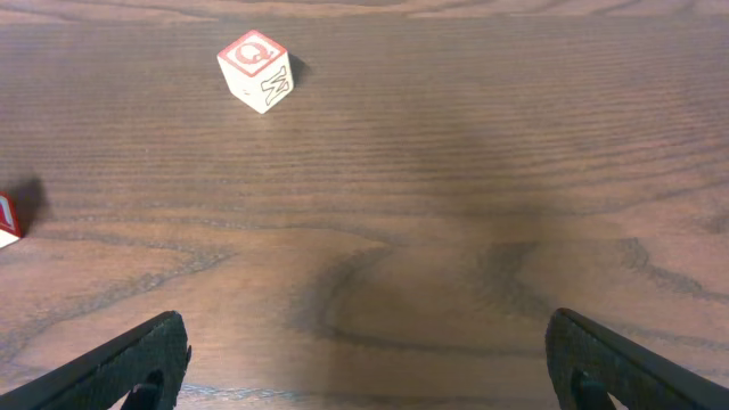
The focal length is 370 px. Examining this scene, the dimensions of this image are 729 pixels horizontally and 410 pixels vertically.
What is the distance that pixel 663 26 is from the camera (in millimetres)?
277

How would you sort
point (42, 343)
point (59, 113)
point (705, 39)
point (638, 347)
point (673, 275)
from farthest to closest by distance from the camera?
1. point (705, 39)
2. point (59, 113)
3. point (673, 275)
4. point (42, 343)
5. point (638, 347)

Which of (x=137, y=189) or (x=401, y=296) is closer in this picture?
(x=401, y=296)

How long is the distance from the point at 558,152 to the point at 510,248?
75 millimetres

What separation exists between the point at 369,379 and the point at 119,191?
0.168 m

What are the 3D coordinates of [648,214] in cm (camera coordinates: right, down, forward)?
(16.2, 0.6, 20.6)

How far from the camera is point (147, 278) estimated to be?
0.184 m

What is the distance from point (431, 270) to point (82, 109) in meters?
0.234

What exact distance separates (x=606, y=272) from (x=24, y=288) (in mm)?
293

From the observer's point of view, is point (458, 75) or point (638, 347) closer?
point (638, 347)

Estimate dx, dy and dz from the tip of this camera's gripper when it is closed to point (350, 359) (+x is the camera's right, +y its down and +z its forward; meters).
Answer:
(-0.005, 0.037, 0.075)

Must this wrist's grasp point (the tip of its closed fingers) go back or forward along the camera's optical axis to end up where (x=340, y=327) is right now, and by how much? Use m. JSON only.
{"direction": "forward", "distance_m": 0.081}

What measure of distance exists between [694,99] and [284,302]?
0.293 metres

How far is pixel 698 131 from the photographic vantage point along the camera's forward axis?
0.233m

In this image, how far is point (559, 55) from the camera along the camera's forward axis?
0.261 metres

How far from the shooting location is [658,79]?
0.828 feet

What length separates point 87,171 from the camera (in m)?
0.210

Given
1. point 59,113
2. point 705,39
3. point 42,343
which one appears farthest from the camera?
point 705,39

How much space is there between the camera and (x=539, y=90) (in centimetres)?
24.5

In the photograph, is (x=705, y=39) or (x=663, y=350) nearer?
(x=663, y=350)

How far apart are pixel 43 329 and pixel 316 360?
5.08 inches

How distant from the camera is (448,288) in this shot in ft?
0.608

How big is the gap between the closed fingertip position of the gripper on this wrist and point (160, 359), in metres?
0.047

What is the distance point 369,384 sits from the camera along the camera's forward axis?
165 millimetres

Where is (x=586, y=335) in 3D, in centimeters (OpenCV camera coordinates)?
(4.9, 2.9, 7.9)

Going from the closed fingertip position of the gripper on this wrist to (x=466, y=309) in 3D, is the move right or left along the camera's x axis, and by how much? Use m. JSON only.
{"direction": "right", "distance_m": 0.052}

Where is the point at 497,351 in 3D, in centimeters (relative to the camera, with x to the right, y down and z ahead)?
(6.4, 6.9, 17.3)
